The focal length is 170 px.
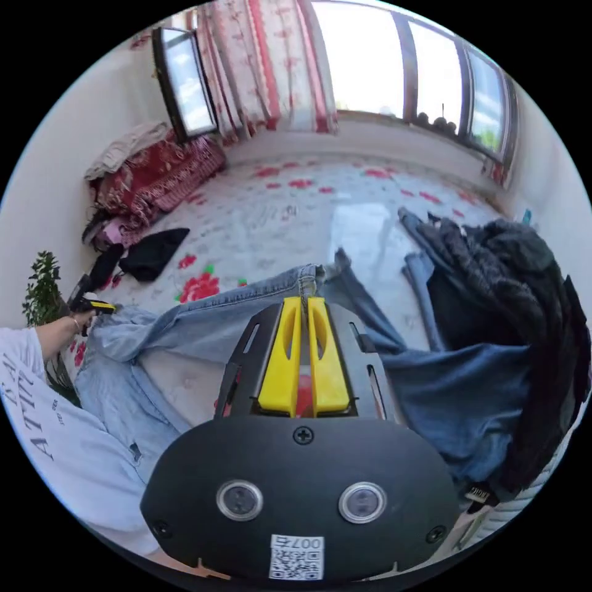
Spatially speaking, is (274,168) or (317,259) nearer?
(317,259)

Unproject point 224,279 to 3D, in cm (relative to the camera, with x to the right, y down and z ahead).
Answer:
(-20.3, -6.8, 45.0)

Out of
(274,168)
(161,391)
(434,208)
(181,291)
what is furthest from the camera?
(274,168)

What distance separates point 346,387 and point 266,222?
63.0 centimetres

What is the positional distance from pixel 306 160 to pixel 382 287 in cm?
118.3

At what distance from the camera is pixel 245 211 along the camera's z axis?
0.655 metres

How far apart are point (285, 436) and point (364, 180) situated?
105.1 cm

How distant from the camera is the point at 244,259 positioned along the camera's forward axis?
483 mm

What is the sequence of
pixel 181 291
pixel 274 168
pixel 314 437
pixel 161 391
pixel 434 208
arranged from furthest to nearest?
pixel 274 168
pixel 434 208
pixel 181 291
pixel 161 391
pixel 314 437

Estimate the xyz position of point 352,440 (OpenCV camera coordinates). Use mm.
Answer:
(17, 42, 42)

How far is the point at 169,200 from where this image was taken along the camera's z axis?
834 mm

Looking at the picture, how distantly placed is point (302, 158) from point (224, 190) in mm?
639

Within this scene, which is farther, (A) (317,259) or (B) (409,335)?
(A) (317,259)

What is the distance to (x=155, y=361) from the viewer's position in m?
0.334

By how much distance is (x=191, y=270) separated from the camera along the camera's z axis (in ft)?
1.618

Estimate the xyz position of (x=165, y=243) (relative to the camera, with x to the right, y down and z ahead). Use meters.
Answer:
(-0.540, -0.246, 0.558)

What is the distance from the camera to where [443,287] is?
13.39 inches

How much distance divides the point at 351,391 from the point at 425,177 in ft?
4.908

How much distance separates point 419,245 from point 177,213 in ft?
3.990

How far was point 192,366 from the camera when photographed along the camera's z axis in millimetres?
324

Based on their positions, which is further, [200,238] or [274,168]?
[274,168]

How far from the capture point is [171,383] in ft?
0.993

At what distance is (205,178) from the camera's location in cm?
103.9
